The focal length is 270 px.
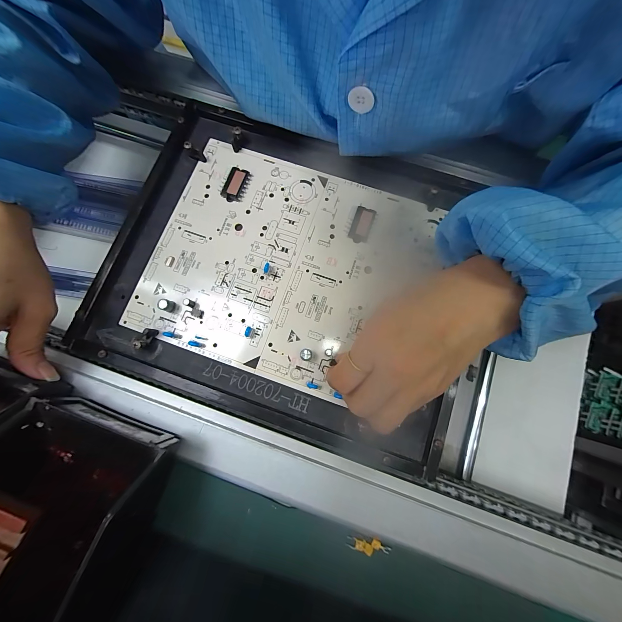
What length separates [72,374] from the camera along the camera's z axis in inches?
8.74

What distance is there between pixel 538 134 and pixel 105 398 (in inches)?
17.12

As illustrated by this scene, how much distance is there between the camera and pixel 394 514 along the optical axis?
210 mm

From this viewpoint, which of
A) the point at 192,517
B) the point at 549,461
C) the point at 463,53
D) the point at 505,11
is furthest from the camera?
the point at 549,461

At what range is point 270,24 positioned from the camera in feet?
0.562

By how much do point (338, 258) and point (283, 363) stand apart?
110 mm

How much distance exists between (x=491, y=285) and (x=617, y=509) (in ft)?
3.363

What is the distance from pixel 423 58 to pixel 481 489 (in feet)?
1.122

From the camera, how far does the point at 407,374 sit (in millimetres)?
160

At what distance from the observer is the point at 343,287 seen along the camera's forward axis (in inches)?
9.68

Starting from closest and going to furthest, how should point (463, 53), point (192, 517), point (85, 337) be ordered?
point (463, 53) < point (192, 517) < point (85, 337)

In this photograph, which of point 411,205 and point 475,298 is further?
point 411,205

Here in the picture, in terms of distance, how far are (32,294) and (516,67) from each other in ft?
1.152

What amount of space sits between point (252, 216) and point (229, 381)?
0.519 feet

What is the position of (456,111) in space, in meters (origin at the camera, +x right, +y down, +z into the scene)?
(0.105, -0.144, 0.192)

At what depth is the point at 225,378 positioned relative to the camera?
23.1cm

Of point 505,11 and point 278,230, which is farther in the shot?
point 278,230

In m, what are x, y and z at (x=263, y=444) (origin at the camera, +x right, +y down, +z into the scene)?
(-0.039, 0.110, 0.218)

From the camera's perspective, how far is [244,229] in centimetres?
25.7

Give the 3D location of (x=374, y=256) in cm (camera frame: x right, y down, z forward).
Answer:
(6.0, -5.1, 25.0)

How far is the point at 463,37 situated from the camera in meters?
0.161

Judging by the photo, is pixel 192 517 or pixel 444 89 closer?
pixel 444 89

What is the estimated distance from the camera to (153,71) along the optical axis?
0.291 metres
